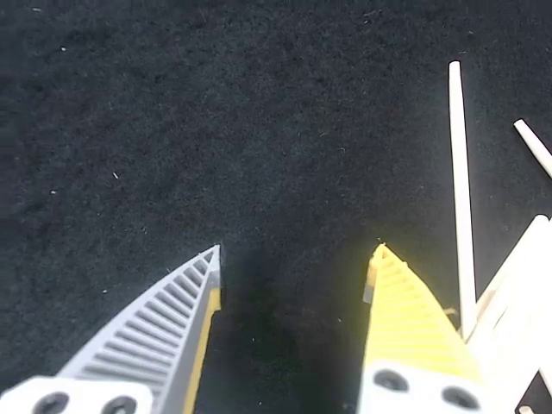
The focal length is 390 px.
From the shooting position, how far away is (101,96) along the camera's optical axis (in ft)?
0.51

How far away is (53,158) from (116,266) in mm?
47

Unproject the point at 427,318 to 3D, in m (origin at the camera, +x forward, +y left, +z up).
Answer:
(0.100, -0.041, -0.030)

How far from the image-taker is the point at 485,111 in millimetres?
189

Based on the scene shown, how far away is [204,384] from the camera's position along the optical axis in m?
0.14

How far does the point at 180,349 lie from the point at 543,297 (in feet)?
0.54

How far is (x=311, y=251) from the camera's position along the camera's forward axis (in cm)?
15.8

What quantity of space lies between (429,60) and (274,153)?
0.299 ft

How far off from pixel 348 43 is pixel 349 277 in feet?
0.35

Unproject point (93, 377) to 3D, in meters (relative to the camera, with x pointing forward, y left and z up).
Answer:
(0.074, 0.032, -0.033)

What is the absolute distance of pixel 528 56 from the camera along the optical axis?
20.1cm

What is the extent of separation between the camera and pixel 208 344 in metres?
0.14

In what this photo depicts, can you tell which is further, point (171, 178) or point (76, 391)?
point (171, 178)

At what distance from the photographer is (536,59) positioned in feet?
0.66

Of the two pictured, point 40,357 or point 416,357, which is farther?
point 40,357

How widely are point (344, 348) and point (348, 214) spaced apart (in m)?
0.05

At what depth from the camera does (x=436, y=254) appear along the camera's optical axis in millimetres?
168

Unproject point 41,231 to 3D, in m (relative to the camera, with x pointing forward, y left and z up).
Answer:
(0.142, 0.080, -0.011)

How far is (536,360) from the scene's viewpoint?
0.16 metres

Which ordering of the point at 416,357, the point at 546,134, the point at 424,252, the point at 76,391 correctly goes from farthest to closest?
the point at 546,134
the point at 424,252
the point at 416,357
the point at 76,391

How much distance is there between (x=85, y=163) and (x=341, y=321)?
116 mm

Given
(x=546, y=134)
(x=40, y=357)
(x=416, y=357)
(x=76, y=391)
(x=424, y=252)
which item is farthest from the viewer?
(x=546, y=134)

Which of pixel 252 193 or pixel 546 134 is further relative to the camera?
pixel 546 134
